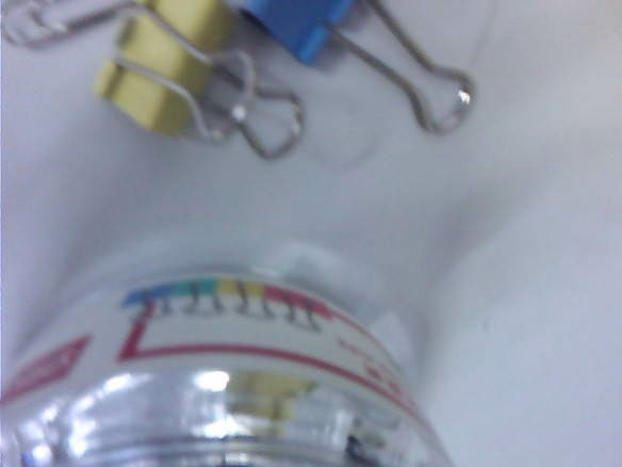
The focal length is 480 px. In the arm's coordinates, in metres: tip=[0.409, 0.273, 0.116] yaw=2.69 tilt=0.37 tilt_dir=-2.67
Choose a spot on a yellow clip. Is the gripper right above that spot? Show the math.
Yellow clip: pixel (205, 21)
Spot straight below the gripper: (287, 374)
Error right in the picture ≈ -0.016 m
Error up in the picture ≈ 0.078 m
Picture right, in the arm's axes = (cos(yaw), sin(yaw)) = (cos(2.69), sin(2.69)) = (-0.900, 0.436)
Picture up, in the arm's axes = (-sin(yaw), cos(yaw)) = (-0.436, -0.900)
Move = error right × picture right + error up × picture up = -0.016 × (-0.900, 0.436) + 0.078 × (-0.436, -0.900) = (-0.020, -0.077) m
New position = tip + move = (0.409, 0.273) + (-0.020, -0.077) = (0.389, 0.196) m
Distance to move = √((-0.020)² + (-0.077)²) = 0.080 m
Lined up (within 0.02 m)? 0.080 ≥ 0.02, so no
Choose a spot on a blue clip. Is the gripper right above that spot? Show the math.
Blue clip: pixel (296, 21)
Spot straight below the gripper: (287, 374)
Error right in the picture ≈ 0.001 m
Error up in the picture ≈ 0.080 m
Picture right, in the arm's axes = (cos(yaw), sin(yaw)) = (cos(2.69), sin(2.69)) = (-0.900, 0.436)
Picture up, in the arm's axes = (-sin(yaw), cos(yaw)) = (-0.436, -0.900)
Move = error right × picture right + error up × picture up = 0.001 × (-0.900, 0.436) + 0.080 × (-0.436, -0.900) = (-0.036, -0.072) m
New position = tip + move = (0.409, 0.273) + (-0.036, -0.072) = (0.373, 0.201) m
Distance to move = √((-0.036)² + (-0.072)²) = 0.080 m
Lined up (within 0.02 m)? 0.080 ≥ 0.02, so no
